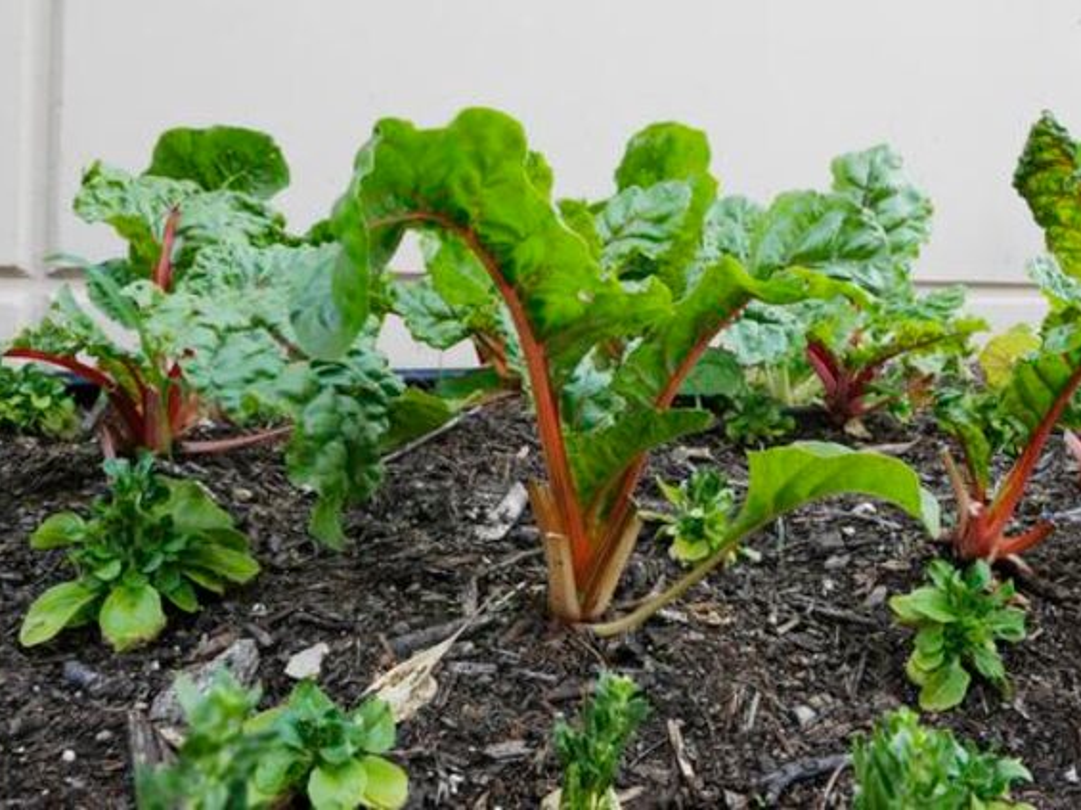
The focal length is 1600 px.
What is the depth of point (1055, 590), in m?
1.314
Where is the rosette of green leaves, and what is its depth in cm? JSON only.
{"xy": [136, 558], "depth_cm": 109.1}
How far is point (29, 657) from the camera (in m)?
1.063
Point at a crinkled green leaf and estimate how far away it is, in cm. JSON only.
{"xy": [222, 159], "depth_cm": 135.8}
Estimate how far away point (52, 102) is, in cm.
158.7
